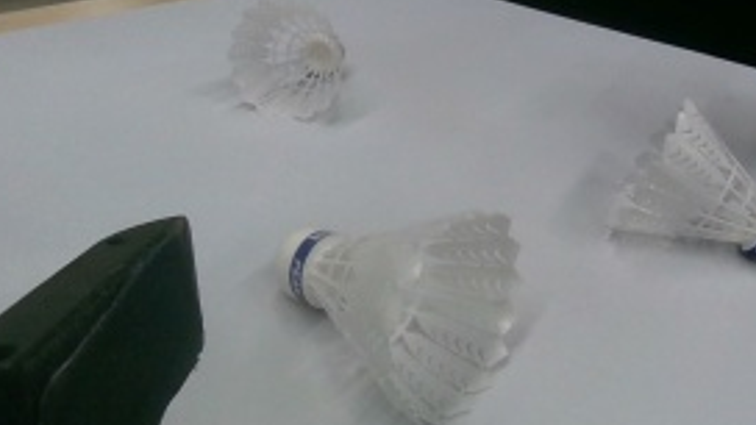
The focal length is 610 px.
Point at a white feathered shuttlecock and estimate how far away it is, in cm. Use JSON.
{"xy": [287, 54], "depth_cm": 35.2}
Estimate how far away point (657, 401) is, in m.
0.194
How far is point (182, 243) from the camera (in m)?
0.083
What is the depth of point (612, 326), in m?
0.221
